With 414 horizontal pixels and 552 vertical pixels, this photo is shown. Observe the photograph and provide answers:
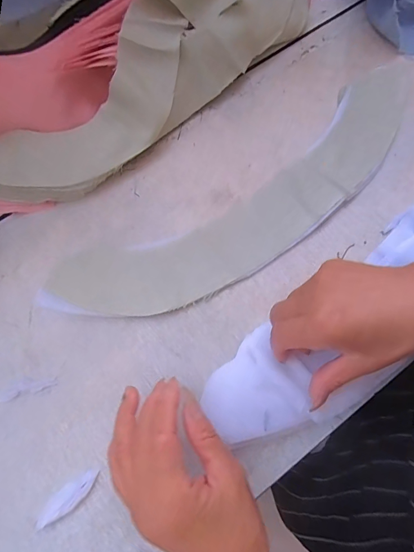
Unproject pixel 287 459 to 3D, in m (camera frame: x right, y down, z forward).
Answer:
(0.068, 0.154, 0.293)

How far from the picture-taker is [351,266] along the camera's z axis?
24.4cm

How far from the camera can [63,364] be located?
1.003ft

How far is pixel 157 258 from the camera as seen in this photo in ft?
1.062

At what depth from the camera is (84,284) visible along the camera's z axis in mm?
318

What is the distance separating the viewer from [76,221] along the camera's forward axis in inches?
13.35

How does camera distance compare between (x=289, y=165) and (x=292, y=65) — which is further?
(x=292, y=65)

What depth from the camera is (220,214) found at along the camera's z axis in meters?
0.343

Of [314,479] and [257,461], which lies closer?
[257,461]

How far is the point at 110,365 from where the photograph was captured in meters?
0.305

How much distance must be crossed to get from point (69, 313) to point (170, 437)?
0.153 metres

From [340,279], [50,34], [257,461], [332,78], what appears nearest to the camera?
[340,279]

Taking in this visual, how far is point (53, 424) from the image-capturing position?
0.295 m

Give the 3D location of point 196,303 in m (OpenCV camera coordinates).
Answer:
(-0.010, 0.026, 0.320)

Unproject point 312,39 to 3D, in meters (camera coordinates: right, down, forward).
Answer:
(0.123, -0.276, 0.398)

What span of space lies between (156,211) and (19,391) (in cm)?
20.2

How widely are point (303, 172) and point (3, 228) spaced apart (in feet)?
0.991

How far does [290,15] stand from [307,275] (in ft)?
0.969

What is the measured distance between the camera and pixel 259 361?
0.286 metres

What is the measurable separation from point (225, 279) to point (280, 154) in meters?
0.147

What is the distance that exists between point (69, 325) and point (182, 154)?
0.205 metres

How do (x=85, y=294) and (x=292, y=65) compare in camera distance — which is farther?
(x=292, y=65)

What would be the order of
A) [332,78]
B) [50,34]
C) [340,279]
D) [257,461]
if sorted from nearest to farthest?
[340,279], [257,461], [50,34], [332,78]
